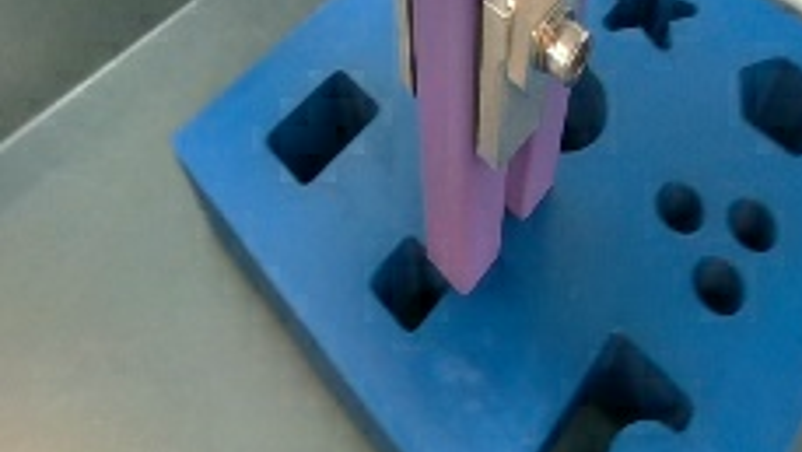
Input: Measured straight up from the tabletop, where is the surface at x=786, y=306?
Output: It's 0.049 meters up.
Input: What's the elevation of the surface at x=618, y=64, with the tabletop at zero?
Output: It's 0.049 meters up.
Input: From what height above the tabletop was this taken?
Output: The camera is at 0.220 meters.
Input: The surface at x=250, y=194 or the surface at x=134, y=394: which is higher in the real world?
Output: It's the surface at x=250, y=194.
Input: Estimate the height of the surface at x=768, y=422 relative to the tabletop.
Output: It's 0.049 meters up.
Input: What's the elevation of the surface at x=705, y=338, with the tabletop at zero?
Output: It's 0.049 meters up.
